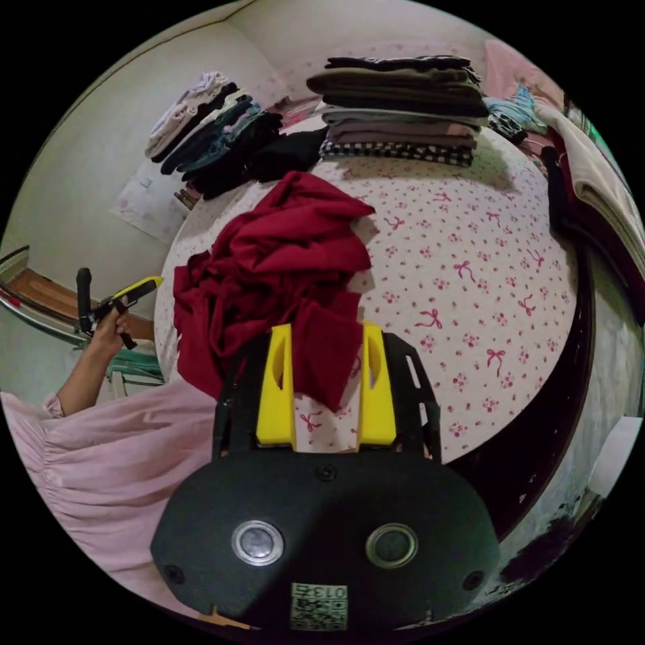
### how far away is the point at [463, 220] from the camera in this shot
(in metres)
0.219 m

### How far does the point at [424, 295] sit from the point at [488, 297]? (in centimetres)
8.8 cm

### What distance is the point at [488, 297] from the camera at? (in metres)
0.184 m

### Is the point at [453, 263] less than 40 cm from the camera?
Yes

